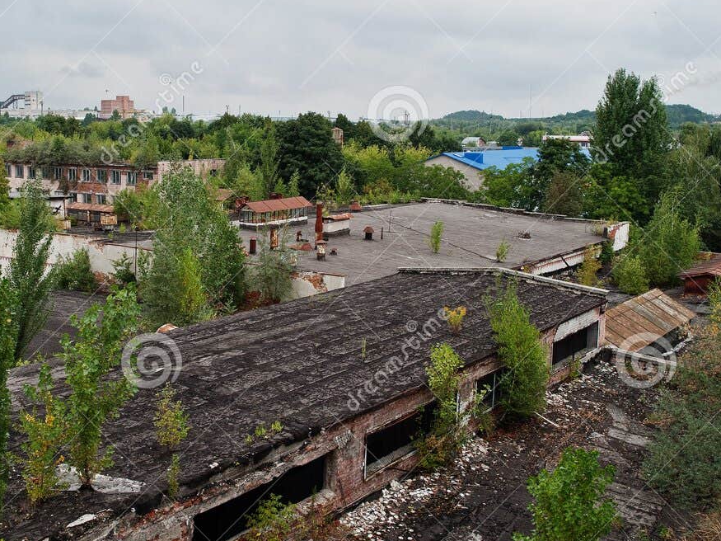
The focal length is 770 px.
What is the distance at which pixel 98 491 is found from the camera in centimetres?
749

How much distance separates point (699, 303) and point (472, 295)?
10875mm

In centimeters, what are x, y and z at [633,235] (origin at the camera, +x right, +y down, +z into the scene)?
(1076, -142, 3215)

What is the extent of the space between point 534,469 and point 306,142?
121 feet

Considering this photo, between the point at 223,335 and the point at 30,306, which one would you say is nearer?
the point at 223,335

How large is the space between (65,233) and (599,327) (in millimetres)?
21824

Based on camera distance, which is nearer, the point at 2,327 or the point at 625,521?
the point at 2,327

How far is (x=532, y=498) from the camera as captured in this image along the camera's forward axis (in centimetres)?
1166

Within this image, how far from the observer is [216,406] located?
33.1ft

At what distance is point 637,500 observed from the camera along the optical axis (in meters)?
11.7

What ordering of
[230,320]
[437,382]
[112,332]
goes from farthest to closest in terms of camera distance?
1. [230,320]
2. [437,382]
3. [112,332]

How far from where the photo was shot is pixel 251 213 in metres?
25.4

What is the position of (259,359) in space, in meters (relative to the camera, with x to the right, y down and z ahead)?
(-1.62, 1.40, 12.16)

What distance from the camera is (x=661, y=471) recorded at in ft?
36.1

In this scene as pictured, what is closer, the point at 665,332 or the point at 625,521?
the point at 625,521

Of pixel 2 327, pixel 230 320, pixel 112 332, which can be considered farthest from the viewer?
pixel 230 320

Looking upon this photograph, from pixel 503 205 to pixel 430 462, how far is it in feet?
106

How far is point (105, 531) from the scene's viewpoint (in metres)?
7.01

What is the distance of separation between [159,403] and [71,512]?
2681mm

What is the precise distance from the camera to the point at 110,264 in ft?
93.8

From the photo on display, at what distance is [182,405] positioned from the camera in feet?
32.9

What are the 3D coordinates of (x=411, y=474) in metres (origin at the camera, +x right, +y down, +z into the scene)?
(0.75, 3.09, 11.93)

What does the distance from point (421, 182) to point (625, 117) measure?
516 inches
